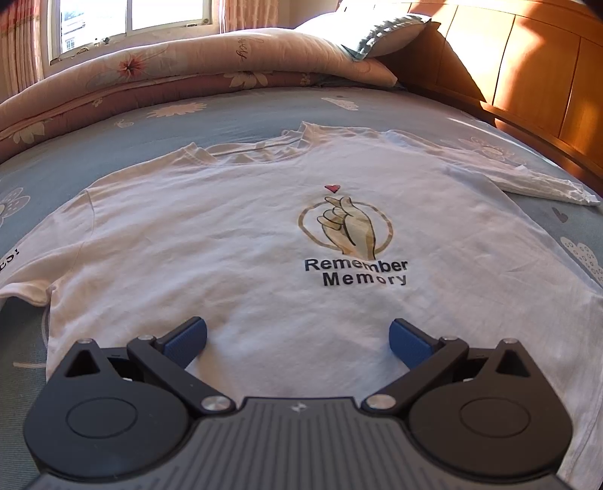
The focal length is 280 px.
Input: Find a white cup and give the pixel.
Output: no white cup in this image
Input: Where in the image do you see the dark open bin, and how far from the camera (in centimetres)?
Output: dark open bin not found
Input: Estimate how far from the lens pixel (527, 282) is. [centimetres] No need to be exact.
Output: approximately 18 centimetres
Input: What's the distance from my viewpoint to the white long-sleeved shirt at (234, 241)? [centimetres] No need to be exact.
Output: approximately 21 centimetres
